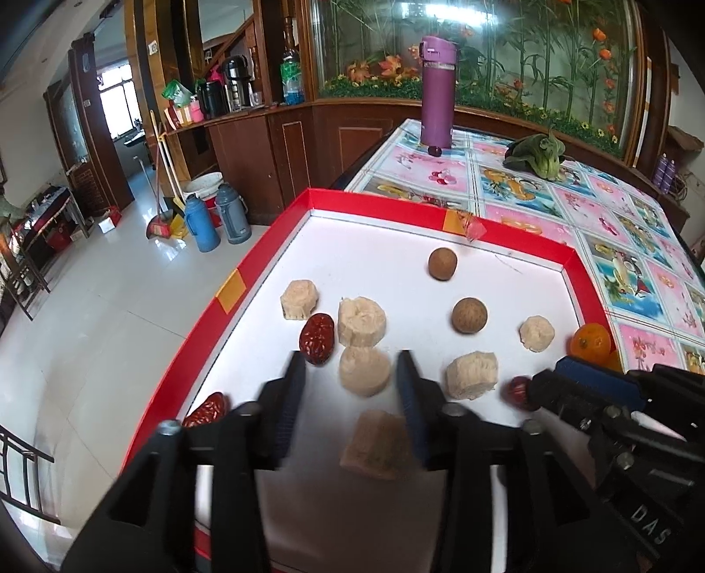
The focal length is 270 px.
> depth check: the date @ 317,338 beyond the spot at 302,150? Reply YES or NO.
NO.
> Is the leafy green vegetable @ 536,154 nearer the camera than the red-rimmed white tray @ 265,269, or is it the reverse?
The red-rimmed white tray.
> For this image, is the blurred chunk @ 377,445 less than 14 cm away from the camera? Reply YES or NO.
YES.
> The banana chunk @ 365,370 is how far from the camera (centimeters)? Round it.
13 cm.
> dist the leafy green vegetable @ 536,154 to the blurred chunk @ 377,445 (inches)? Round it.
19 in.
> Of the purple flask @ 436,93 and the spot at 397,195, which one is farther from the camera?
The purple flask @ 436,93.
